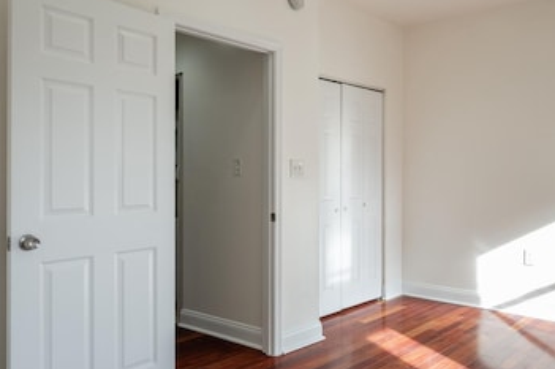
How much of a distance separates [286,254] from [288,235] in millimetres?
126

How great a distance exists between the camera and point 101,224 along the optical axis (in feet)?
8.22

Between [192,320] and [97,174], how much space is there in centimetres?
199

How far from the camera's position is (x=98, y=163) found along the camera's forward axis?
8.17 feet

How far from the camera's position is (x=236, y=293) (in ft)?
12.5

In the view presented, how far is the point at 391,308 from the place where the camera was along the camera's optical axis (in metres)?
4.64

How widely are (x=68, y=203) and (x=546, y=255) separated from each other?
360 cm

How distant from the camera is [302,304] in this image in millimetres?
3679

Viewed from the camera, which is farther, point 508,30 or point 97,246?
point 508,30

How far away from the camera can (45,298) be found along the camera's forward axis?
2.32 m

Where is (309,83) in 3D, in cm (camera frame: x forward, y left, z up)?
(371, -23, 71)

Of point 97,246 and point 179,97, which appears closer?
point 97,246

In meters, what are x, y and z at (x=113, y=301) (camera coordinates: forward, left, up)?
(2.57, 0.76, -0.55)

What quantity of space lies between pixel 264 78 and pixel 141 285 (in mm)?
1579

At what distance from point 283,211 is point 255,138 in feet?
1.77

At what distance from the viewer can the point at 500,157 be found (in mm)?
4424

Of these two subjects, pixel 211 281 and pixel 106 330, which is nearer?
pixel 106 330

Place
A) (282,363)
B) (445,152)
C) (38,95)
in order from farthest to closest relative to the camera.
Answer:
(445,152) → (282,363) → (38,95)

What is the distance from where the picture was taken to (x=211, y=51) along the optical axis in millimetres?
4022

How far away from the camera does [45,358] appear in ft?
7.63

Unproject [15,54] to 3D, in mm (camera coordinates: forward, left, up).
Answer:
(2205, 1028, 512)

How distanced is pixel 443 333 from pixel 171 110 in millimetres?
2534

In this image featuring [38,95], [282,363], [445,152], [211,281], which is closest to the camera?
[38,95]
